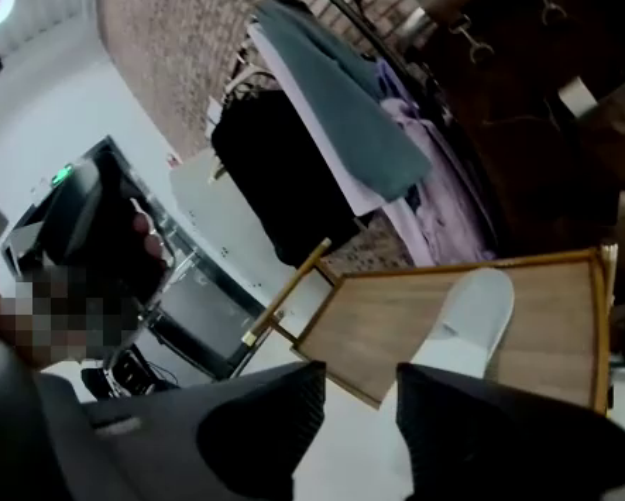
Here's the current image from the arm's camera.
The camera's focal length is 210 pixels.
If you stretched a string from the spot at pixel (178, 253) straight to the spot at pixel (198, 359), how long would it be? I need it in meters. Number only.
1.34
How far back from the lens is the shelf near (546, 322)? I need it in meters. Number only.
0.16
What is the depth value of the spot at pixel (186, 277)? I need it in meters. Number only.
2.58
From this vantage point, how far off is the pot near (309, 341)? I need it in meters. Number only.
pot not found
